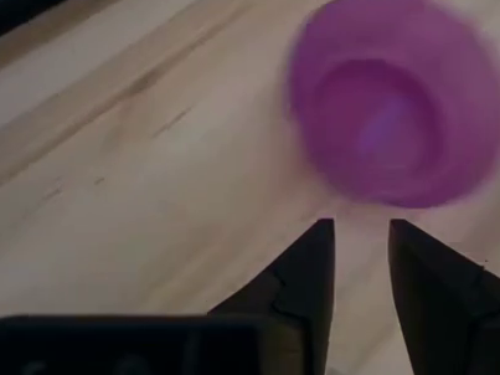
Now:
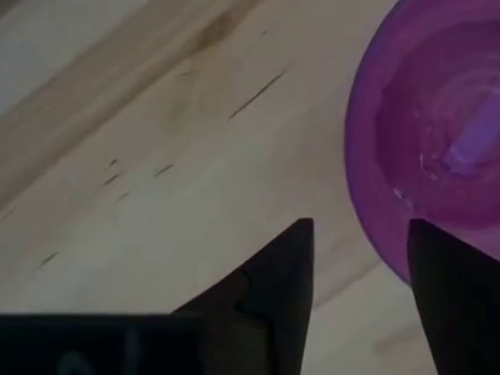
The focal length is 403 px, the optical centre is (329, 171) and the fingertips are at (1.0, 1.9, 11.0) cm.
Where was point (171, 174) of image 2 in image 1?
[107, 182]
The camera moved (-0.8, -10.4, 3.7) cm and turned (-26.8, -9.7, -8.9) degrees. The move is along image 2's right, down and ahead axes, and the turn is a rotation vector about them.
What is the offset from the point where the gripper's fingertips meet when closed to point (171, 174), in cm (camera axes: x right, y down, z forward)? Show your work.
Same point in image 1: (107, 182)
Lens distortion: small
Without the rotation = (107, 182) rotated by (26.8, 9.7, 8.9) degrees = (185, -44)
Shift in y = -44 - 174 = -218 px
Pixels from centre = -44 - 171 = -215 px
Depth = (focal length · move down - pixels from centre · move ahead) / shift = (403 · (-10.4) - (-215) · 3.7) / (-218) = (-4191.2 - (-795.5)) / (-218) = -3395.7 / (-218) = 15.6 cm
Right of the camera = (x - centre x) · depth / focal length = (171 - 329) · 15.6 / 403 = -6.1 cm
Down from the camera = (y - centre y) · depth / focal length = (174 - 171) · 15.6 / 403 = 0.1 cm
From the fingertips = (right, down, depth) - fingertips = (-6.1, 0.1, 15.6) - (1.0, 1.9, 11.0) = (-7.1, -1.8, 4.6) cm
Between the fingers? no
